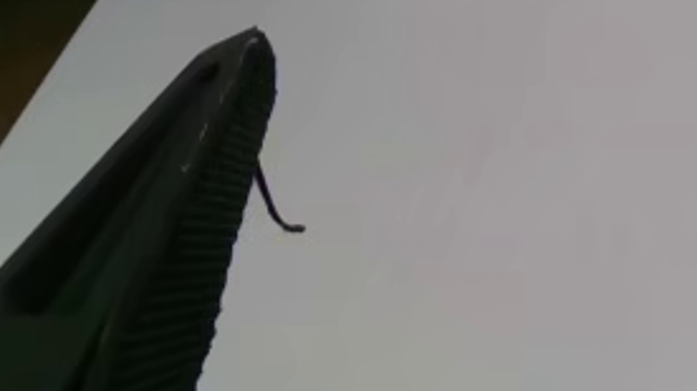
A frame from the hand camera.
Question: Next, the distance between the surface at <660, 349> and the surface at <559, 29>.
A) 0.277 m
B) 0.184 m
Answer: B

Question: Depth reading at the surface at <559, 29>?
A) 0.782 m
B) 0.391 m
Answer: B

Question: What depth would a depth sensor at the camera report for the surface at <170, 119>?
A) 0.195 m
B) 0.098 m
Answer: B

Question: what is distance of the surface at <387, 258> to the camera
A) 0.497 m
B) 0.324 m
Answer: B

Question: What distance is the surface at <612, 170> from the camera at?
A) 2.038 m
B) 0.596 m
C) 0.322 m
D) 1.102 m
Answer: C

